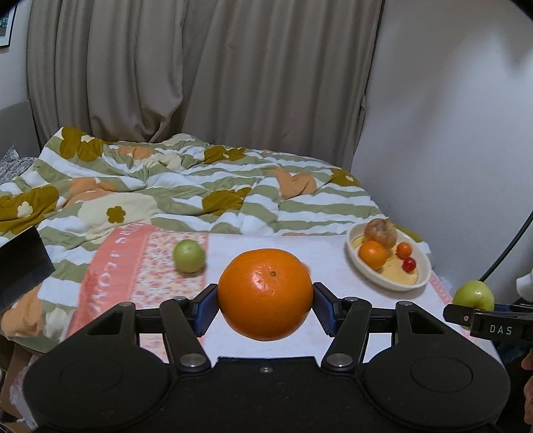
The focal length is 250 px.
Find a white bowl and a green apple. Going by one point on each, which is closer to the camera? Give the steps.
White bowl: at (358, 230), depth ≈ 51.5 cm
Green apple: at (189, 256), depth ≈ 35.8 cm
Compare the depths: 35.8 < 51.5
Closer: green apple
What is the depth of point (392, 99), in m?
1.070
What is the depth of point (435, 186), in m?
0.880
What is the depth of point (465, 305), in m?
0.181
